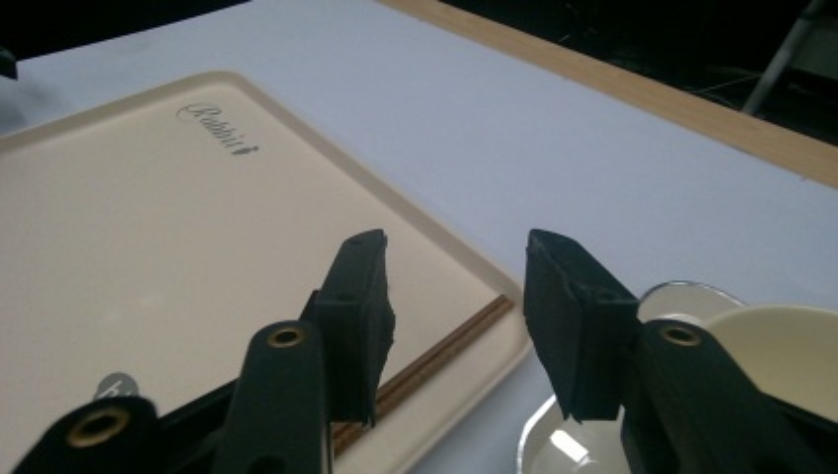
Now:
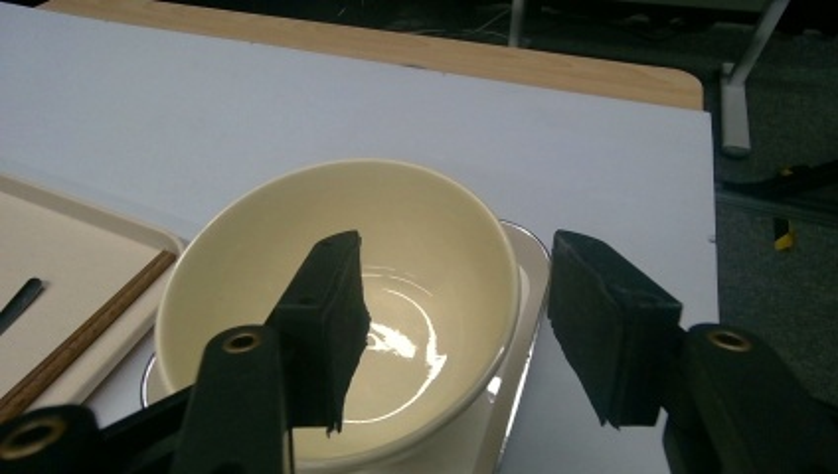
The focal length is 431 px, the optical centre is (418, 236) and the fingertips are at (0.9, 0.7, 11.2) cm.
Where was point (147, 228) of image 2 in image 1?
[493, 266]
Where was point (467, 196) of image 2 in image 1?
out of view
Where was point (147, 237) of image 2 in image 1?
[487, 275]
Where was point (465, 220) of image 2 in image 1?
out of view
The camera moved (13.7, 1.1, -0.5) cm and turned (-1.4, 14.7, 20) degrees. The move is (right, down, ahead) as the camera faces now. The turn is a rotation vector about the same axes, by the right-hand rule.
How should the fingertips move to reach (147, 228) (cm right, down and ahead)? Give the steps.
In image 1: (493, 266)
Lens distortion: small
With the camera's turn undone = (493, 266) rotated by (1.4, -14.7, -20) degrees = (388, 247)
Shift in x = 388 - 147 = 241 px
Pixels from centre = 388 - 418 = -30 px
Depth = (focal length * move right - pixels from centre * move ahead) / shift = (431 * 13.7 - (-30) * (-0.5)) / 241 = (5904.7 - 15) / 241 = 5889.7 / 241 = 24.4 cm
Right of the camera ≈ -15.5 cm
Down from the camera ≈ -0.5 cm
Offset = (right, down, depth) - fingertips = (-15.5, -0.5, 24.4) - (0.9, 0.7, 11.2) = (-16.4, -1.2, 13.2) cm
Between the fingers? no
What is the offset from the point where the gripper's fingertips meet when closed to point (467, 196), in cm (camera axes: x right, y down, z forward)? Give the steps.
In image 1: out of view, so can't triangulate
Estimated depth ≈ 16.6 cm
Right of the camera = (x - centre x) * depth / focal length = (467 - 418) * 16.6 / 431 = 1.9 cm
Down from the camera = (y - centre y) * depth / focal length = (196 - 236) * 16.6 / 431 = -1.5 cm
Offset = (right, down, depth) - fingertips = (1.9, -1.5, 16.6) - (0.9, 0.7, 11.2) = (1.0, -2.2, 5.4) cm
Between the fingers? no
